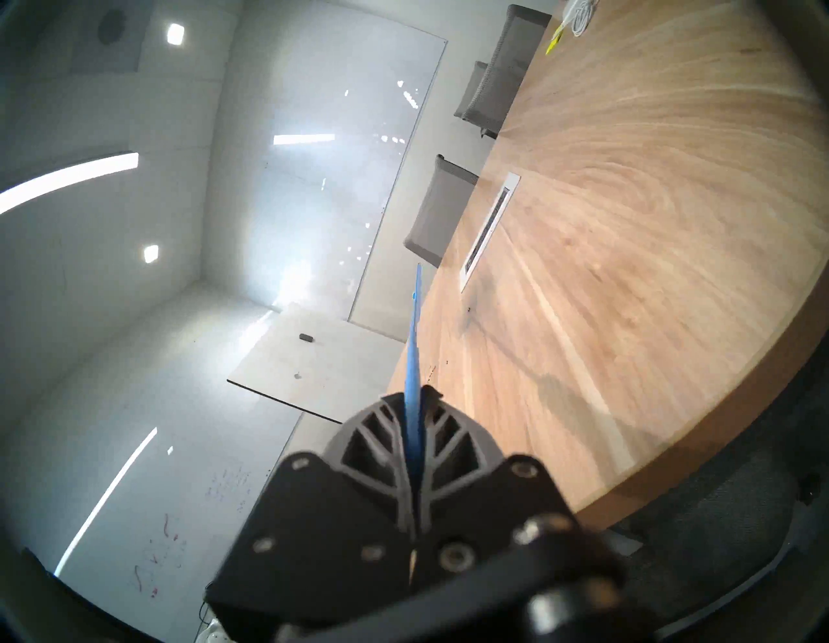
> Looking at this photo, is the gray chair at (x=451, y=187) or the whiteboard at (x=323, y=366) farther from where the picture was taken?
The whiteboard
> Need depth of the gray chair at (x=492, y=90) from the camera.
1028 millimeters
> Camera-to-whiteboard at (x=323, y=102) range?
2577 millimeters
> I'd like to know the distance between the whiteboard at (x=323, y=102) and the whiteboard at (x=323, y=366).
2325 millimeters
